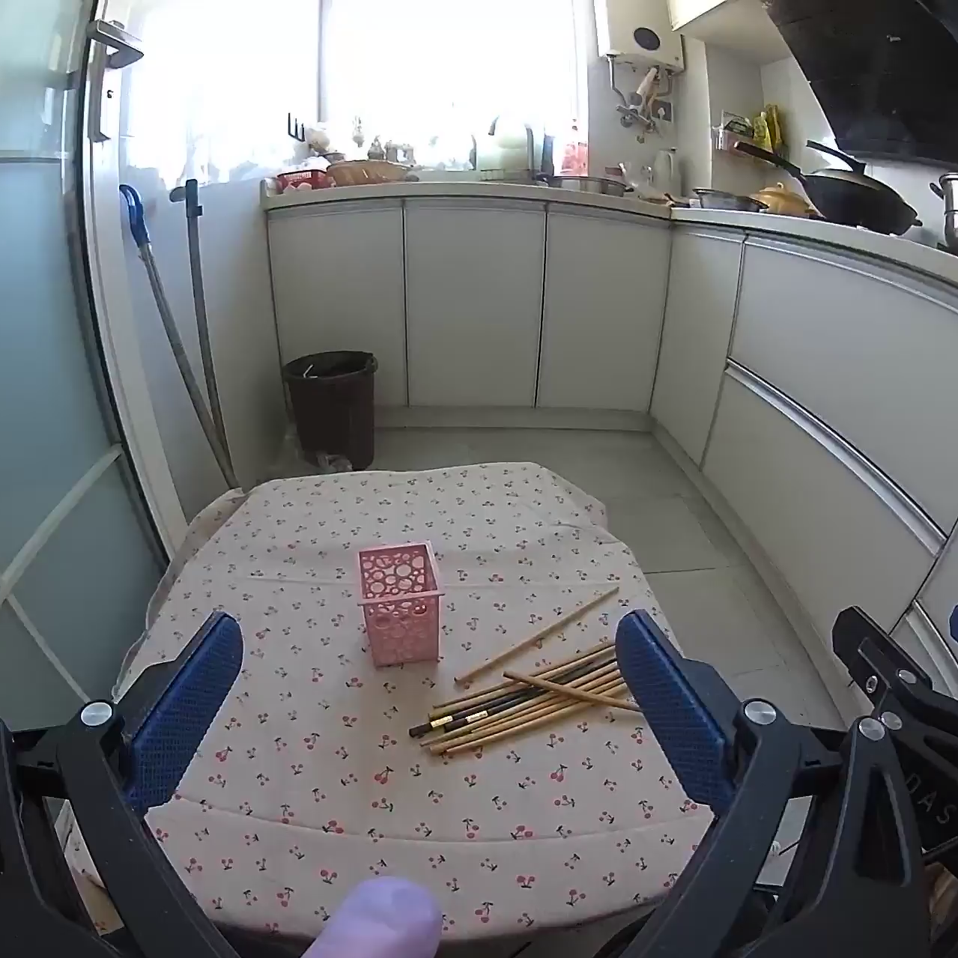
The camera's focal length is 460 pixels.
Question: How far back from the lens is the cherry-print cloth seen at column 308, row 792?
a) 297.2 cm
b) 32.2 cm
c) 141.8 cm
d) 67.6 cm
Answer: b) 32.2 cm

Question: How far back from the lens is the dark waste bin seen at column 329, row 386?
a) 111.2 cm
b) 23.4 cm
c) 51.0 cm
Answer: a) 111.2 cm

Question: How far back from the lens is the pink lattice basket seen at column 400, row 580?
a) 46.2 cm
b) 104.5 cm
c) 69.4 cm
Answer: a) 46.2 cm

